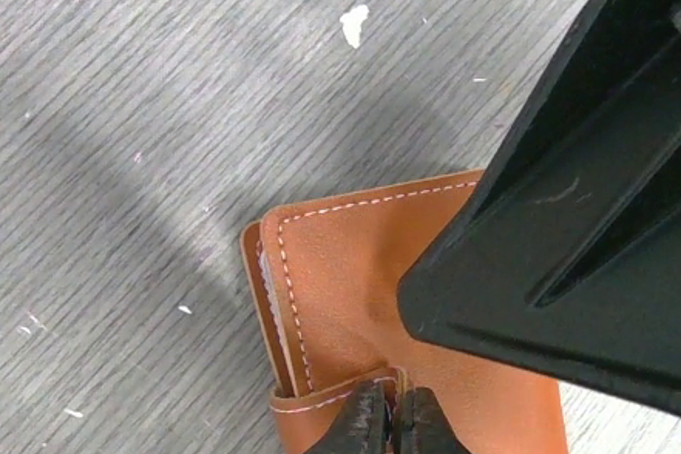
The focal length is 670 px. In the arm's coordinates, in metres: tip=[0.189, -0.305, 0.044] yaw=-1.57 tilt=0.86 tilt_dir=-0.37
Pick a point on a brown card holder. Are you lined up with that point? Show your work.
Brown card holder: pixel (329, 247)
Going straight down, the gripper lands at: (343, 377)
Offset right in the picture ≈ -0.013 m
Offset up in the picture ≈ 0.034 m
Picture right, in the arm's axes = (cos(yaw), sin(yaw)) = (cos(-1.57), sin(-1.57)) = (0.001, -1.000)
Picture up, in the arm's axes = (-sin(yaw), cos(yaw)) = (1.000, 0.001)
Move = offset right × picture right + offset up × picture up = -0.013 × (0.001, -1.000) + 0.034 × (1.000, 0.001) = (0.034, 0.013) m
New position = tip + move = (0.189, -0.305) + (0.034, 0.013) = (0.223, -0.292) m
Distance to move = √(0.034² + 0.013²) = 0.036 m
Lined up (within 0.02 m)? 0.036 ≥ 0.02, so no
